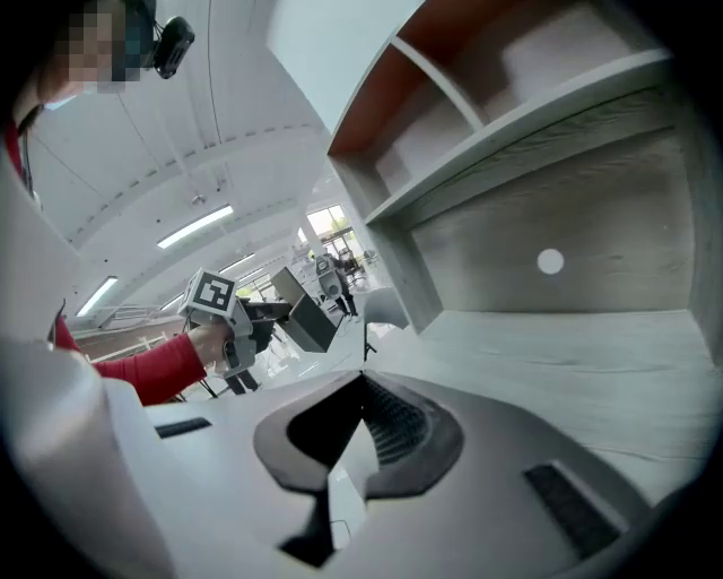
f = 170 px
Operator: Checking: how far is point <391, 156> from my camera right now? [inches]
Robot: The z-distance from the camera to point <391, 156> is 14.4 in.
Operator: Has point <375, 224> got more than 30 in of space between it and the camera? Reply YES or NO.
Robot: NO
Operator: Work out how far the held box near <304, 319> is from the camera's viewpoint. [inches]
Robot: The held box near <304, 319> is at a depth of 13.2 in.
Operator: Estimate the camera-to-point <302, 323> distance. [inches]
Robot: The depth of point <302, 323> is 13.0 in.
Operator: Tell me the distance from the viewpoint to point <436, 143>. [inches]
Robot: From the viewpoint of this photo, point <436, 143> is 10.7 in away.
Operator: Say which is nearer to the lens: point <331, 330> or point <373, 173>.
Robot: Weighing point <331, 330> against point <373, 173> for camera distance, the nearer is point <331, 330>.
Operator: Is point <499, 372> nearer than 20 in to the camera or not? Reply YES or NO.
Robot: YES
